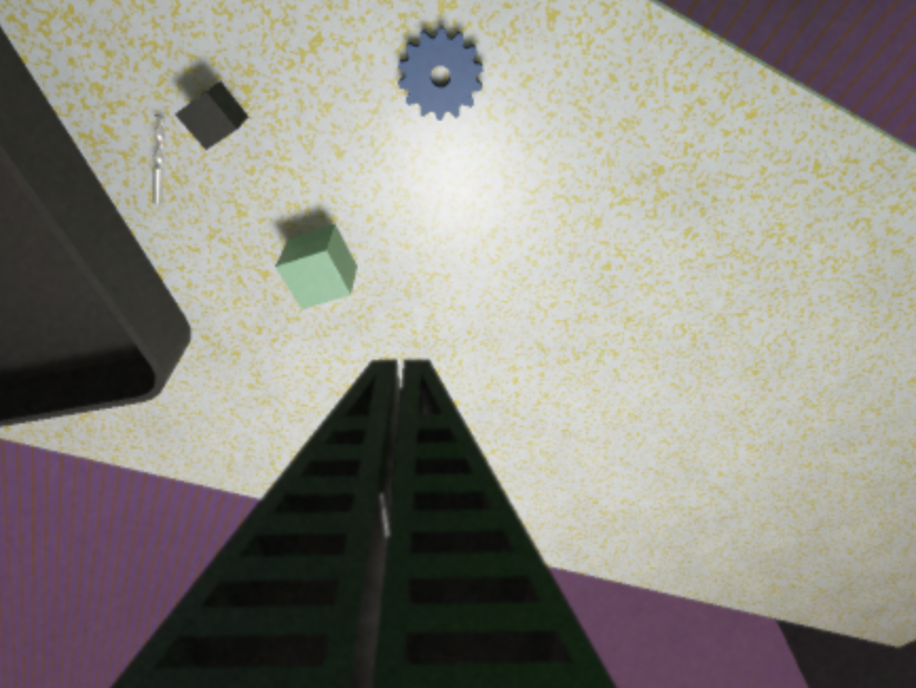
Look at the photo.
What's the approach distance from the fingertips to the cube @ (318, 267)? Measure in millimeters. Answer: About 221 millimeters along the axis.
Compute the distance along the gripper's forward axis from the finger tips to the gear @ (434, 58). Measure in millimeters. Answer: 249 millimeters in the pointing direction.
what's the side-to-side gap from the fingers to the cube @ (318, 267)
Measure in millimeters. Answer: About 74 millimeters to the left.
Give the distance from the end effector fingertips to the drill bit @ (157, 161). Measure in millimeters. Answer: Distance is 310 millimeters.
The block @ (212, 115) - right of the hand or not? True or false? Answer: False.
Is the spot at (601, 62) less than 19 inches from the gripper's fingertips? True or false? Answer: True.
